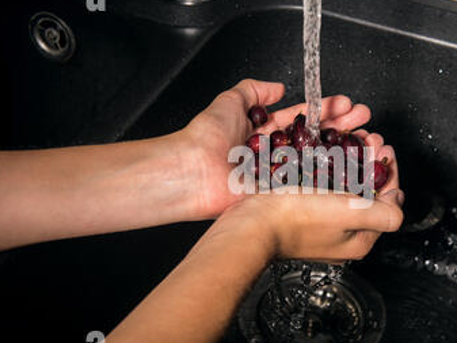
the drain strainer at (313, 320) z distance from camera (millimetres): 690
the point at (44, 270) z distance from camera (millimetres): 572
the cluster of red berries z distance from camera (millimetres): 653
the point at (40, 178) z distance from camera (millimetres): 575
